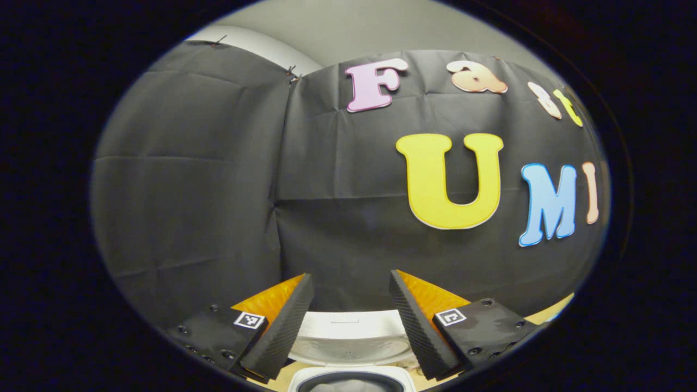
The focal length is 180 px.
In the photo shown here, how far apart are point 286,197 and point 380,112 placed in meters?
0.569

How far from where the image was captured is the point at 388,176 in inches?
22.50

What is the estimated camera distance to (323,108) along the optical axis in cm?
74.5

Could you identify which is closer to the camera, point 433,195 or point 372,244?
point 433,195

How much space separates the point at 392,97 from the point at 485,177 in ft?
1.654

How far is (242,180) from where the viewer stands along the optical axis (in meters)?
0.612

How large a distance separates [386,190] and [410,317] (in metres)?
0.513

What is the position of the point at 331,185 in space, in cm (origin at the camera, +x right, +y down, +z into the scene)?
(-6.9, -5.5, 66.1)

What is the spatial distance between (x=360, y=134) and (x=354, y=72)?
466mm

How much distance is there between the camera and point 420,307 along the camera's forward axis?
79 millimetres

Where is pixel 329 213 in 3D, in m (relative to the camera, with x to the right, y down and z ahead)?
(-0.074, 0.065, 0.651)

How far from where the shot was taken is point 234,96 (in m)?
0.536

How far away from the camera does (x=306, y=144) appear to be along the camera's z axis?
742mm

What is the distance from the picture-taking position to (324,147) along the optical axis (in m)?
0.701

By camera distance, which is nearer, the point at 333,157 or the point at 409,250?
the point at 409,250

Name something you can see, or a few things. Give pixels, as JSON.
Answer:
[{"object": "cooker", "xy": [348, 348]}]

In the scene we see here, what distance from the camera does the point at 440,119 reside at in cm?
49.6

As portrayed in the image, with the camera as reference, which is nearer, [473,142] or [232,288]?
[473,142]
